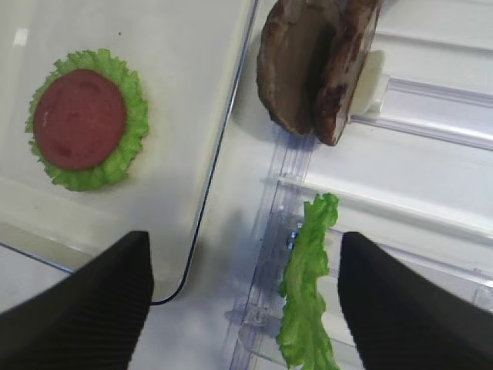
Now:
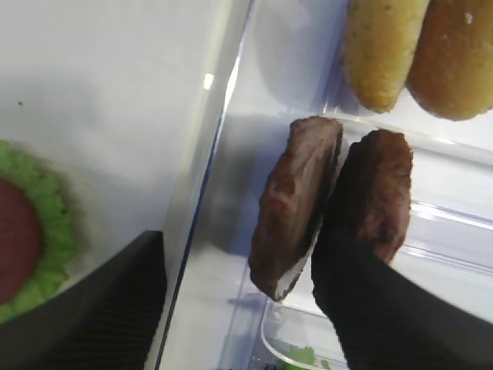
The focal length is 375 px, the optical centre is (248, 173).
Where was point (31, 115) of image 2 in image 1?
[124, 43]
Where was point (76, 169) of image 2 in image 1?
[152, 79]
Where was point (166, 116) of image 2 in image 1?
[215, 34]
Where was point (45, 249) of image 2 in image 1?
[127, 126]
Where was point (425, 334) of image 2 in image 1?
on the gripper
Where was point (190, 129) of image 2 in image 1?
[232, 42]
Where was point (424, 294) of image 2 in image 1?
on the gripper
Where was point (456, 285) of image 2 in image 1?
[465, 158]
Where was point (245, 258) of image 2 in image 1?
[274, 143]
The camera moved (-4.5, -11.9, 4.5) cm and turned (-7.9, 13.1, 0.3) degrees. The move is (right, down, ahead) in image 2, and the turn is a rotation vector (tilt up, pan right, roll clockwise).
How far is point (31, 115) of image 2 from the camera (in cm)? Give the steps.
Match in image 1: (124, 43)
Lens distortion: small
With the camera's turn undone = (124, 43) rotated by (7.9, -13.1, -0.3) degrees = (6, -37)
Disparity in y = -37 − 115 = -152 px
Pixels from centre = -37 − 173 = -210 px
Depth = (focal length × move down − pixels from centre × move ahead) ÷ disparity = (375 × (-11.9) − (-210) × 4.5) ÷ (-152) = (-4462.5 − (-945)) ÷ (-152) = -3517.5 ÷ (-152) = 23.1 cm
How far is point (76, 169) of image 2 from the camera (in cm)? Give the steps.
Match in image 1: (152, 79)
Lens distortion: small
With the camera's turn undone = (152, 79) rotated by (7.9, -13.1, -0.3) degrees = (45, 10)
Disparity in y = 10 − 169 = -159 px
Pixels from centre = 10 − 173 = -163 px
Depth = (focal length × move down − pixels from centre × move ahead) ÷ disparity = (375 × (-11.9) − (-163) × 4.5) ÷ (-159) = (-4462.5 − (-733.5)) ÷ (-159) = -3729 ÷ (-159) = 23.5 cm
